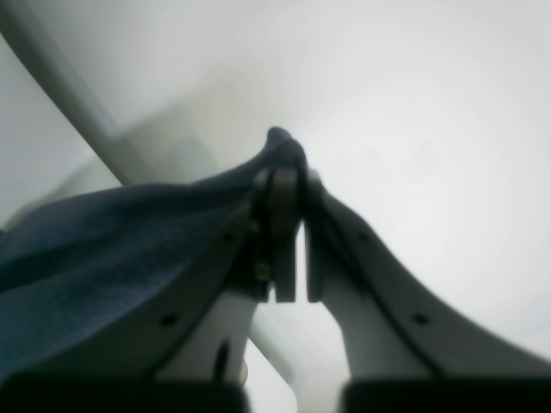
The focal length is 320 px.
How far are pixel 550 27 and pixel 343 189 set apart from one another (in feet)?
1.08

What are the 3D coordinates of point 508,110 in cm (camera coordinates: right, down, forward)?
(31.3, -12.9, 39.8)

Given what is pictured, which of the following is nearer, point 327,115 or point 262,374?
point 327,115

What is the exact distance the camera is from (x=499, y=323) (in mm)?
527

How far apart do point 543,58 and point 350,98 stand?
242mm

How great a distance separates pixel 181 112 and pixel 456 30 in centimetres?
42.8

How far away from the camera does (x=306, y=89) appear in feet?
1.54

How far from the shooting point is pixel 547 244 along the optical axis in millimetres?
447

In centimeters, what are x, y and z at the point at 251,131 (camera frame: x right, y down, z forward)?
(-3.8, -12.5, 52.5)

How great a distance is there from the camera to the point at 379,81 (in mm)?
435

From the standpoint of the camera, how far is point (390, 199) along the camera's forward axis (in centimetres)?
49.9

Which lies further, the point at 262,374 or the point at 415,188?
the point at 262,374

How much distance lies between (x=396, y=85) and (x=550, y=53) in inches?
7.21

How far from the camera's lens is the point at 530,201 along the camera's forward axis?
433 mm

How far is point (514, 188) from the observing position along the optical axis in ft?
1.42

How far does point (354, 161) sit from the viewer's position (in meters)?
0.49

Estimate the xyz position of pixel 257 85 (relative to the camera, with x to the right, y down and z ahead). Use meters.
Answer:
(-0.027, -0.186, 0.488)

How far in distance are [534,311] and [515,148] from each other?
291 millimetres

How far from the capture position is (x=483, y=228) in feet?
1.54

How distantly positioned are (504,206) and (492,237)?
2.14 inches

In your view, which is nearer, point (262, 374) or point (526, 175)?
point (526, 175)
